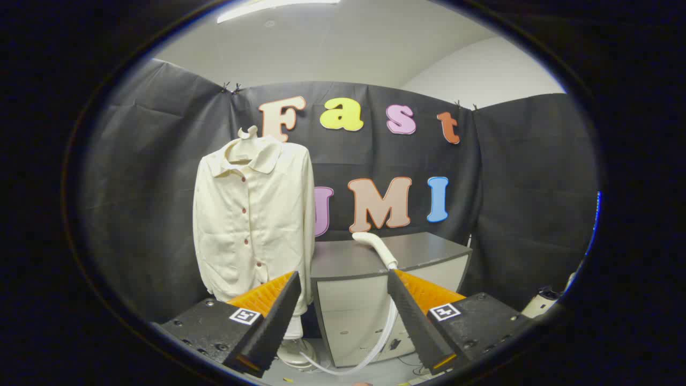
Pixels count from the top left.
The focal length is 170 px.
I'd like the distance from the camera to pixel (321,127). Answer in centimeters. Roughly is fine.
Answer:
83 cm
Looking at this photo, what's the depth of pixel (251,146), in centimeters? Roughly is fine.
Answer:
45 cm
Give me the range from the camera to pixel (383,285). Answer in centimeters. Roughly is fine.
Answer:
42 cm
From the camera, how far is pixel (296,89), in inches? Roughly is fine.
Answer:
31 in
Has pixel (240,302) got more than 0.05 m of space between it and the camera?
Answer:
Yes
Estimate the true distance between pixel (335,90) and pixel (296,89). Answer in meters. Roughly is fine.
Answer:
0.23 m
